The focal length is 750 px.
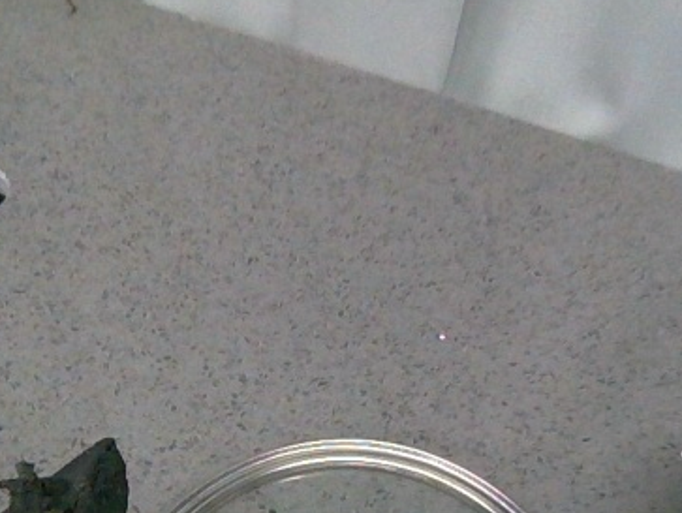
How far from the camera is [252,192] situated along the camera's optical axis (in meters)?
0.388

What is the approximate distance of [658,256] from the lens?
0.394 meters

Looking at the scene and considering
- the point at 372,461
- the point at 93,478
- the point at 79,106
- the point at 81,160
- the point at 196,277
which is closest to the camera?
the point at 93,478

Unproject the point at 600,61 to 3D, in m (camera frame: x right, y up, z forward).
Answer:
(0.147, 0.110, 0.433)

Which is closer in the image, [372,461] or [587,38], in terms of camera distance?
[372,461]

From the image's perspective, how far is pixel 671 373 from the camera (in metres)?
0.337

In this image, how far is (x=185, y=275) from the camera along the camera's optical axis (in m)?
0.342

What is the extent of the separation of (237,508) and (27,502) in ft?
0.634

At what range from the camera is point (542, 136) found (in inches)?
18.00

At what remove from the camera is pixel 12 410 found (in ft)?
0.932

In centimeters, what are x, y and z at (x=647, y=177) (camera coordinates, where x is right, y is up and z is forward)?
(18.1, 4.6, 44.3)

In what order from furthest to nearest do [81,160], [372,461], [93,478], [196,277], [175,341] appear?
[81,160] → [196,277] → [175,341] → [372,461] → [93,478]

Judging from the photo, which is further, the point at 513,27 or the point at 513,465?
the point at 513,27

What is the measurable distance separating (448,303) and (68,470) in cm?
27.5

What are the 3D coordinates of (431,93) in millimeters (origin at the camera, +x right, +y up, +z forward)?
(56, 100, 473)

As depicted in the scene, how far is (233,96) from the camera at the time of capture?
1.456ft

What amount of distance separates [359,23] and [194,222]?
173 millimetres

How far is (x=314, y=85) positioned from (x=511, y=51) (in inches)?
4.67

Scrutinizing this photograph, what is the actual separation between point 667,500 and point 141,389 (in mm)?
216

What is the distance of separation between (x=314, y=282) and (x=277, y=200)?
0.058 m

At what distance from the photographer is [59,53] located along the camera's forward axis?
454mm

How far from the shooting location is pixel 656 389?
12.96 inches

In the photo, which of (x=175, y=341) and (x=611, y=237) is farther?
(x=611, y=237)
